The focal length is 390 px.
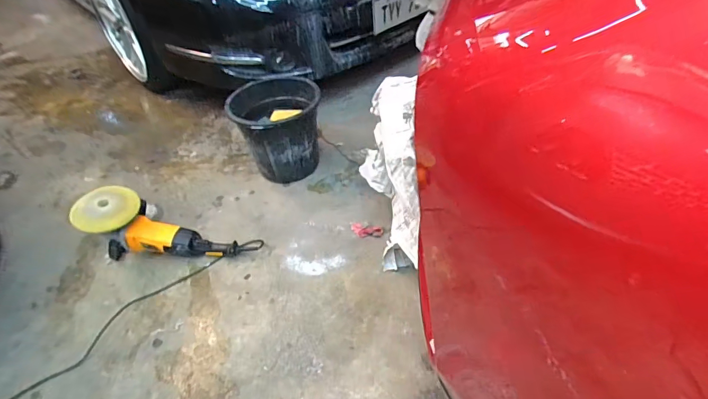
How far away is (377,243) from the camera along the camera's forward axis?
1.15 m

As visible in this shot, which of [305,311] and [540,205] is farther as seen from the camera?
[305,311]

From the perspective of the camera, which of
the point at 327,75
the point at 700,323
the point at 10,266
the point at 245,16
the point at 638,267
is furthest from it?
the point at 327,75

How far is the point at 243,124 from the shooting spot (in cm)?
120.4

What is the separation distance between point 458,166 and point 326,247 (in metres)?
0.77

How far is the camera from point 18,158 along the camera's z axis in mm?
1678

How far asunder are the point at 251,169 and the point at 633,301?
134.5cm

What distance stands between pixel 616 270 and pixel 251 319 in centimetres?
86.1

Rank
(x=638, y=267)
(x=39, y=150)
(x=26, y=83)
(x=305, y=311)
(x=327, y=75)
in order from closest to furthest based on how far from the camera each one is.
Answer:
(x=638, y=267) → (x=305, y=311) → (x=327, y=75) → (x=39, y=150) → (x=26, y=83)

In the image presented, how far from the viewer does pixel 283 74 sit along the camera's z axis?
156.2 cm

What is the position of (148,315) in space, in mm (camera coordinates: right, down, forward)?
(-555, 313, 1049)

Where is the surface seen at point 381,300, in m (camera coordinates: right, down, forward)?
(0.073, 0.266, 1.021)

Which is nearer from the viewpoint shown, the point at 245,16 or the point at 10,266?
the point at 10,266

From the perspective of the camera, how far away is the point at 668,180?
0.34 metres

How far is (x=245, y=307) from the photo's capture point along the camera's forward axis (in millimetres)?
1045

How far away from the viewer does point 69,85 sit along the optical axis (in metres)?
2.34

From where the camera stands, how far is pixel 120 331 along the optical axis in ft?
3.32

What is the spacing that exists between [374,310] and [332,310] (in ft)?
0.37

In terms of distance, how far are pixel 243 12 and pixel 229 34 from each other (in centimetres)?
10.7

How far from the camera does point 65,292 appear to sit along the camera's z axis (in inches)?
45.98

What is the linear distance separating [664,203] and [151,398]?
1.02 m

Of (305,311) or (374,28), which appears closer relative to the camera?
(305,311)

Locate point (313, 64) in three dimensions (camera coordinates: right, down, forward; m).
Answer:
(-0.161, -0.543, 1.562)
